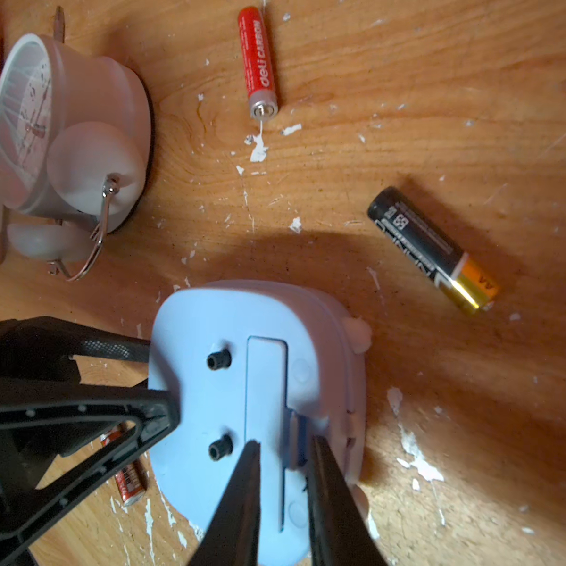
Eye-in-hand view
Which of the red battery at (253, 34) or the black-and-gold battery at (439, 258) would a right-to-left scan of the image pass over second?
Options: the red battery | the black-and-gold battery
the red battery
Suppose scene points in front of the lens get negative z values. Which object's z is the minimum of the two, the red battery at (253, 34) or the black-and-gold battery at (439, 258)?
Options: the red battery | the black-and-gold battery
the red battery
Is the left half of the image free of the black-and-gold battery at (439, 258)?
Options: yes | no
yes
